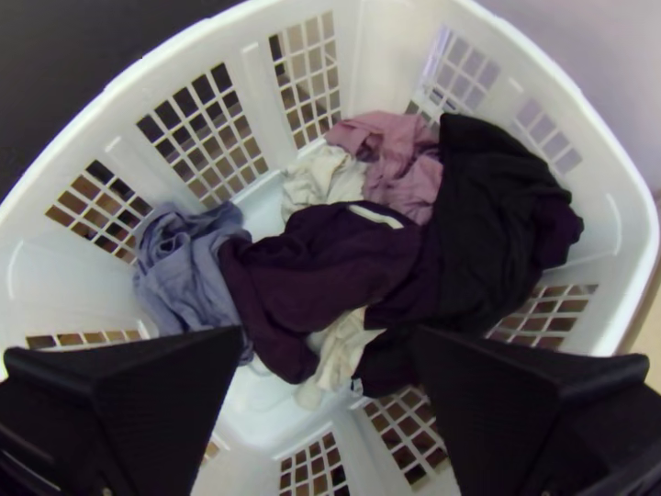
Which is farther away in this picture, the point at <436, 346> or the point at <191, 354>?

The point at <436, 346>

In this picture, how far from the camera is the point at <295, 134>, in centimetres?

39.3 centimeters

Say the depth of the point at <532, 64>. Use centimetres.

21.3 centimeters

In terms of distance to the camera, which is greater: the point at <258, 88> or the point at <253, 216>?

The point at <253, 216>

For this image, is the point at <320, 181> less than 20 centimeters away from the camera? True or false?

False

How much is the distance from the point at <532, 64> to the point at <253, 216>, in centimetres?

38.0 centimeters

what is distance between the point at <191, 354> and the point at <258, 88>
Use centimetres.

30.2 centimeters

